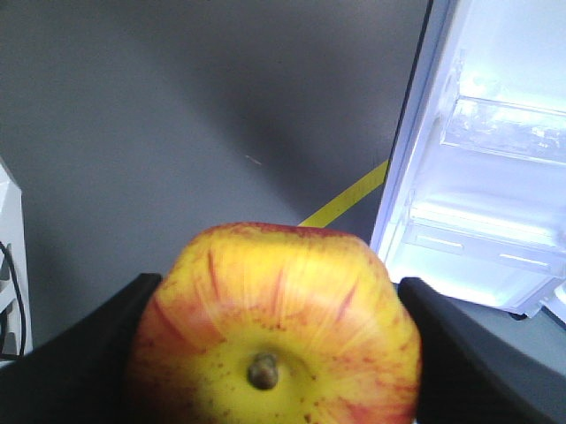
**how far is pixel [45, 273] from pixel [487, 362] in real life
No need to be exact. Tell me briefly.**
That's roughly 135 centimetres.

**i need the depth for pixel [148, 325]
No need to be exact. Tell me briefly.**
Estimated at 10 centimetres.

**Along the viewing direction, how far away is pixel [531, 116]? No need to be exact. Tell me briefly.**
That's 49 centimetres.

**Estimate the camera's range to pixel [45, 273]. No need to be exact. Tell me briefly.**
Around 122 centimetres.

